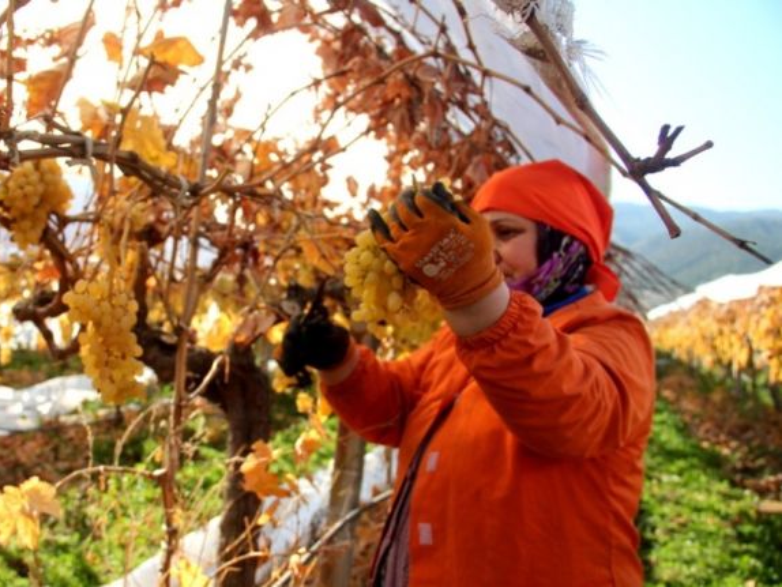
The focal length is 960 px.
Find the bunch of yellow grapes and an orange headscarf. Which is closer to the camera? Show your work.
Bunch of yellow grapes: pixel (108, 335), depth ≈ 138.3 cm
Orange headscarf: pixel (557, 209), depth ≈ 179.1 cm
Compare the depths: 138.3 < 179.1
Answer: bunch of yellow grapes
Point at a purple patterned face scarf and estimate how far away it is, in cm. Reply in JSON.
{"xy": [555, 267], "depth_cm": 181.0}
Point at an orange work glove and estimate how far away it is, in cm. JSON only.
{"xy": [439, 245], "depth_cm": 134.8}
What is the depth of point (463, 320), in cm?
143.0
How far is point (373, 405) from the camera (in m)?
2.012
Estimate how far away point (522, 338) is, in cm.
140.1
